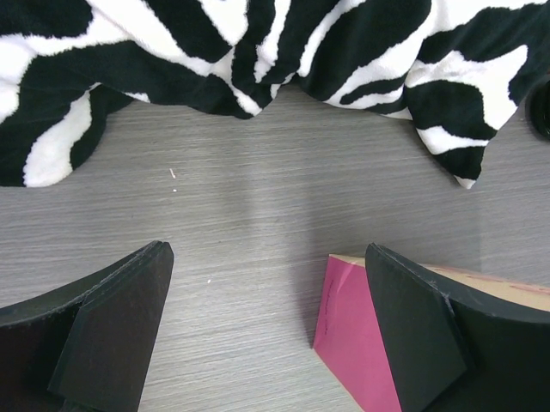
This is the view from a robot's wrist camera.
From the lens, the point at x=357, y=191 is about 388 mm away.
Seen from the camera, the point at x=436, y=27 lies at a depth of 261 mm.
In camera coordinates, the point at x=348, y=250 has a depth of 388 mm.
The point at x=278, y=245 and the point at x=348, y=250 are 82 mm apart.
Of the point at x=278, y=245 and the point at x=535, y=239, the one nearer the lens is the point at x=278, y=245.
